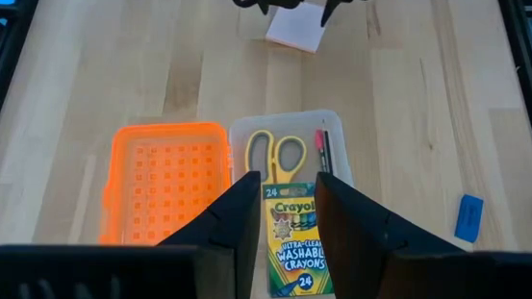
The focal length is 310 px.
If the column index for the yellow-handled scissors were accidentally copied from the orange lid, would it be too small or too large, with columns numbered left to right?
Too small.

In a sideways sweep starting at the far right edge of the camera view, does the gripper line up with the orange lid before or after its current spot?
After.

